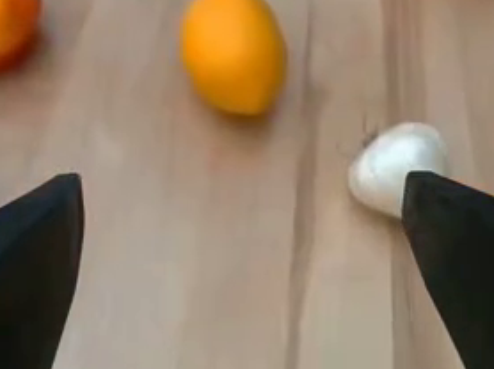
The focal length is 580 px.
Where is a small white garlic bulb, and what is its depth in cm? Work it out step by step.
Location: (406, 151)
Opposite edges: (361, 203), (437, 130)
Apparent size = sqrt((437 - 361)^2 + (203 - 130)^2) = 105 px
Actual size ≈ 5.0 cm
Depth = focal length * actual size / apparent size = 580 * 5.0 / 105 = 27.6 cm
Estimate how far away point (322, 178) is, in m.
0.304
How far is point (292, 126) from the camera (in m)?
0.322
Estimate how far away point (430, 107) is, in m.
0.329
